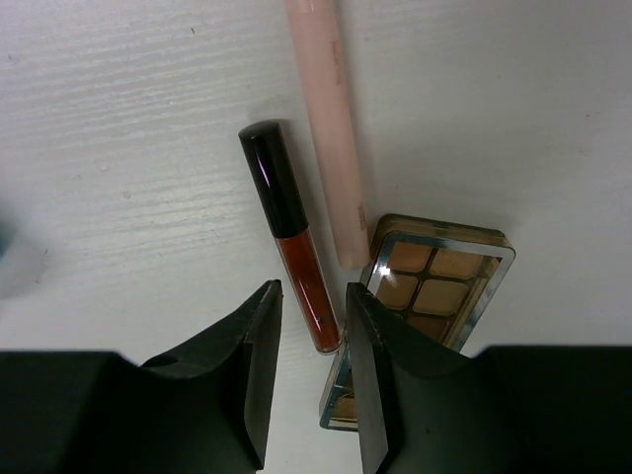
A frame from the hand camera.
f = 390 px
The depth at point (x=281, y=106) is 12.2 centimeters.
The depth at point (x=124, y=298) is 16.6 centimeters.
The depth at point (x=275, y=62) is 11.5 centimeters.
